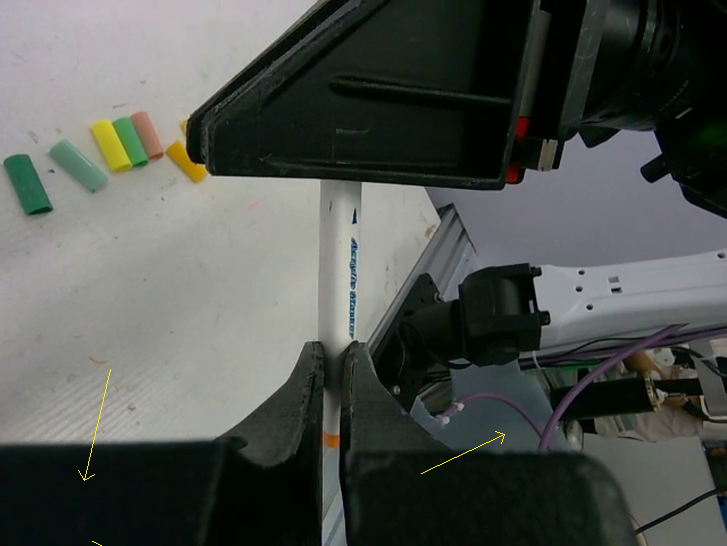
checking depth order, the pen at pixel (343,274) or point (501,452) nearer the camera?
point (501,452)
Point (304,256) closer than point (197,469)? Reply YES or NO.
NO
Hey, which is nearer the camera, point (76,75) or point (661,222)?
point (76,75)
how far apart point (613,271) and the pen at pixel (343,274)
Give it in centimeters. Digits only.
35.0
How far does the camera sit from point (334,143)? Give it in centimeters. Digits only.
11.3
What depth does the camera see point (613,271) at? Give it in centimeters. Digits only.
39.6
